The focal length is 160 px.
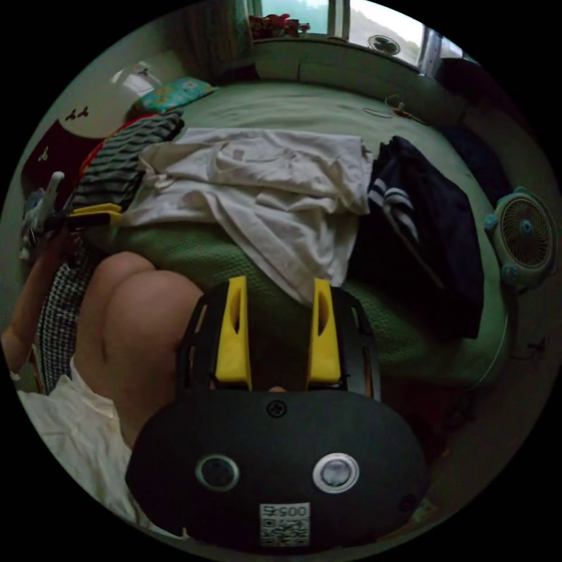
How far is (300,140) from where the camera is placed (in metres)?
0.368

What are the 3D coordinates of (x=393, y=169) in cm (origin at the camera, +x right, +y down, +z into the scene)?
(22.5, -23.6, 24.2)

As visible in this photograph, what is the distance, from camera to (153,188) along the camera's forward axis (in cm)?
34.2

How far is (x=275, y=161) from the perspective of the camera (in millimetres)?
345

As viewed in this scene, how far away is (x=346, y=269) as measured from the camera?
24.4 centimetres

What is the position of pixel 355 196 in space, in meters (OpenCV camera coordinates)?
(0.119, -0.146, 0.234)

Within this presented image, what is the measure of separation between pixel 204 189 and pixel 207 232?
137mm

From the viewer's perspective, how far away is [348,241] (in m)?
0.257

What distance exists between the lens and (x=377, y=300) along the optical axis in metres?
0.248

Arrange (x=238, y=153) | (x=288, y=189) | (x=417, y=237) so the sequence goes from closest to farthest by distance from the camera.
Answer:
(x=417, y=237) < (x=288, y=189) < (x=238, y=153)

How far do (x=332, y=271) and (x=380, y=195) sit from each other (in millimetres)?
170

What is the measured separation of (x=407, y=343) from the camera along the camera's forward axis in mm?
237

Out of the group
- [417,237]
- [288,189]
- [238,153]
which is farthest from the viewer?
[238,153]

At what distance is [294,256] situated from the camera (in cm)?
26.2

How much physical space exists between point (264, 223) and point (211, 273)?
134mm

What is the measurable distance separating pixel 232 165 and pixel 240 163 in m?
0.020

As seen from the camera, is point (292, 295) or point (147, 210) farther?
point (147, 210)

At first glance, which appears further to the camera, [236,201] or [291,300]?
[236,201]

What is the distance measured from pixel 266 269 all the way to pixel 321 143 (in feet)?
1.294

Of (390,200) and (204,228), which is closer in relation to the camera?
(390,200)

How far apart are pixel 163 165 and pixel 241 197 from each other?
354mm

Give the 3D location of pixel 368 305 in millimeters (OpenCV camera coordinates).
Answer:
(140, 35, 247)

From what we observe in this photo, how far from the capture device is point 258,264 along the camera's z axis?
0.272 metres
